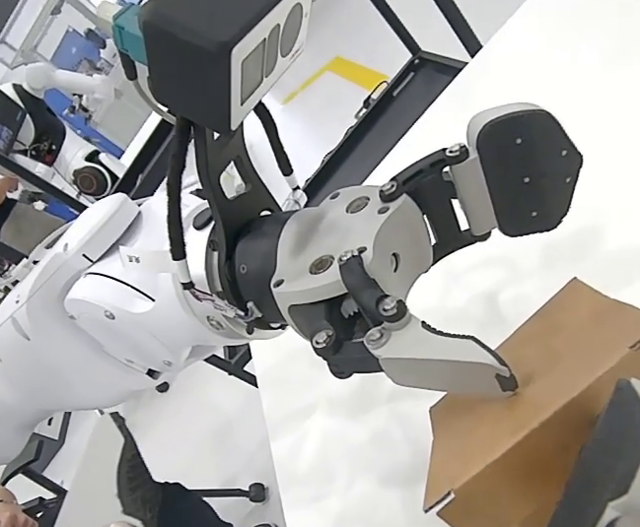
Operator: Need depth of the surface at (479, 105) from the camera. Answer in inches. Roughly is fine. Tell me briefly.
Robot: The range from the camera to the surface at (479, 105) is 19 in.
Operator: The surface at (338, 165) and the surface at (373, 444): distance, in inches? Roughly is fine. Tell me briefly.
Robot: The surface at (373, 444) lies at a distance from the surface at (338, 165) of about 33 in.
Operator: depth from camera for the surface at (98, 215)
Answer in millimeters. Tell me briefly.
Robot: Measured from the camera, the surface at (98, 215) is 309 mm away.
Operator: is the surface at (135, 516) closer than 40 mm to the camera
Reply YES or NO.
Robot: NO
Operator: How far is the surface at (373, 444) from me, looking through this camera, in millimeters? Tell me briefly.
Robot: From the viewpoint of this photo, the surface at (373, 444) is 334 mm away.
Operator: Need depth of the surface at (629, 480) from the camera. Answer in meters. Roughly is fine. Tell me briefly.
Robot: The surface at (629, 480) appears at a camera distance of 0.07 m.
